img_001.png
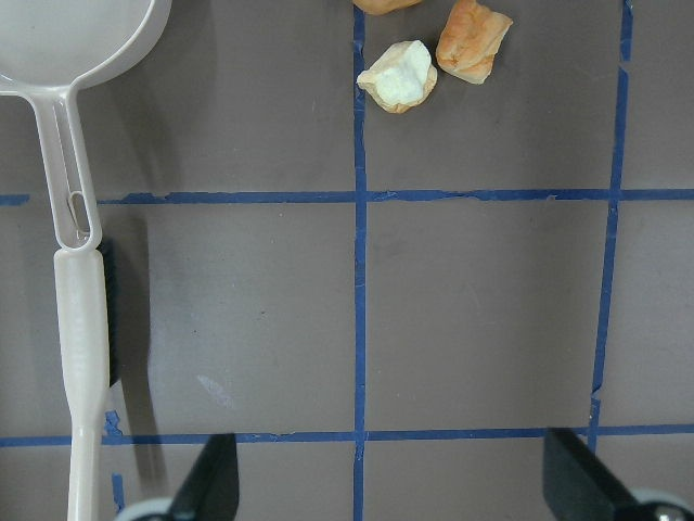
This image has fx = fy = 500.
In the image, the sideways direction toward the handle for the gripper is left.
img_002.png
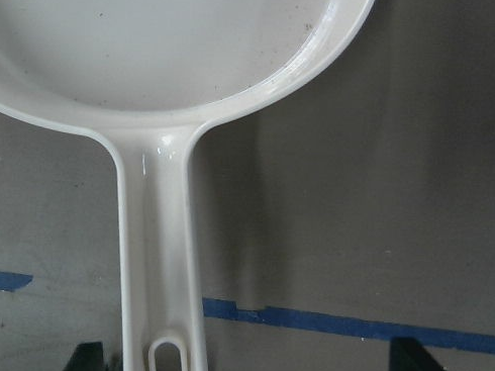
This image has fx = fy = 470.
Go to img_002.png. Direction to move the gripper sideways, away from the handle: right.
